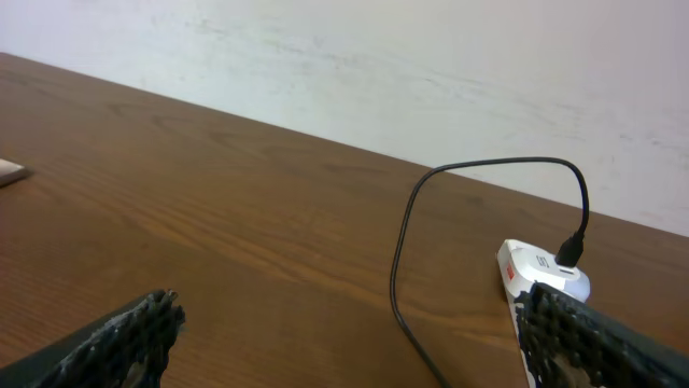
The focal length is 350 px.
depth to the surface at (626, 241) (millimeters) = 492
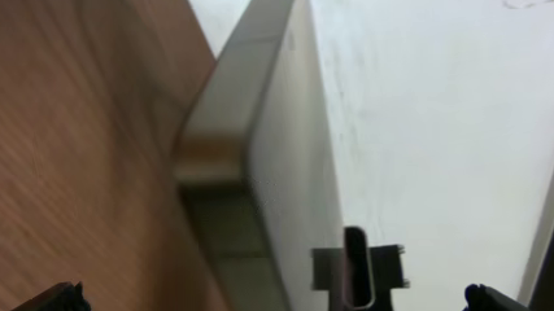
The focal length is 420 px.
depth to the surface at (360, 5) (millimeters) = 379
